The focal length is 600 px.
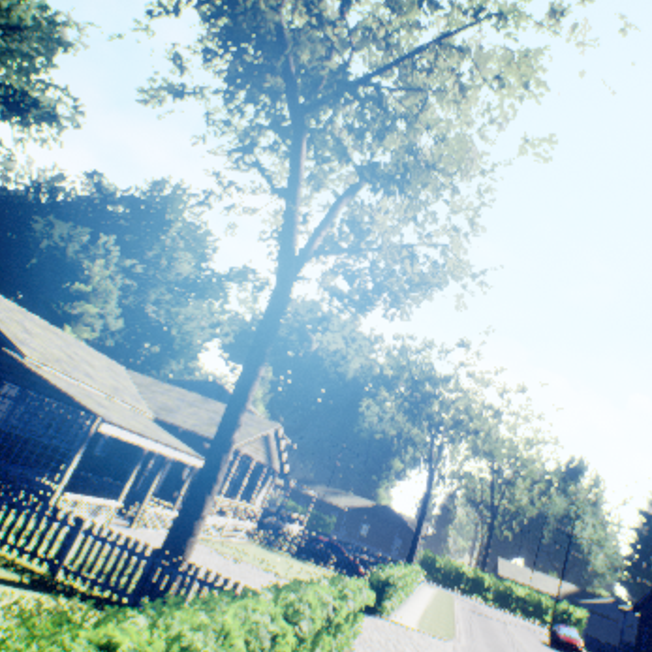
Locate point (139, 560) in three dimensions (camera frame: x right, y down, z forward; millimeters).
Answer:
(-3985, 5166, 14923)

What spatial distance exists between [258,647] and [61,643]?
3.75m

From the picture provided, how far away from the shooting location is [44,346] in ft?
87.1

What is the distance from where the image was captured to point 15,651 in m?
4.84

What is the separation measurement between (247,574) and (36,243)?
155 ft

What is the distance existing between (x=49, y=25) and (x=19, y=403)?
1361 inches

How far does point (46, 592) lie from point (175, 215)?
61.9 metres

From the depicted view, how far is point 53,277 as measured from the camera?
2382 inches

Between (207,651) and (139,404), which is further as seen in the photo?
(139,404)

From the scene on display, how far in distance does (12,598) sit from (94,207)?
5972 centimetres

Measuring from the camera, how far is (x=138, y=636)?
5.77m

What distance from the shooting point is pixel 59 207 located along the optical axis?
69865mm

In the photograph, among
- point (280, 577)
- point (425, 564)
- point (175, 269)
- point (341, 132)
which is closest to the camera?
point (341, 132)

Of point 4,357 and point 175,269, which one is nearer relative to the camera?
point 4,357

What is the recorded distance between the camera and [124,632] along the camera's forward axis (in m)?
5.81

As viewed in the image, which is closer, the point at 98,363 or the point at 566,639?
the point at 98,363

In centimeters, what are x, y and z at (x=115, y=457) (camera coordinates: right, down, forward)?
(-1001, 626, 3259)

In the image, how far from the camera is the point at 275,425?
36.0m

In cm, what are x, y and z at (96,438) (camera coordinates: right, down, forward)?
(-1028, 500, 3070)

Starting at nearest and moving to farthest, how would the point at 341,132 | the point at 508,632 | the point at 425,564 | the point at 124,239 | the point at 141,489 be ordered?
the point at 341,132 < the point at 141,489 < the point at 508,632 < the point at 124,239 < the point at 425,564

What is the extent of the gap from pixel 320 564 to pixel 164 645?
36.3 metres

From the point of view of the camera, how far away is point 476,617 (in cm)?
4660

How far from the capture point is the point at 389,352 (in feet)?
193
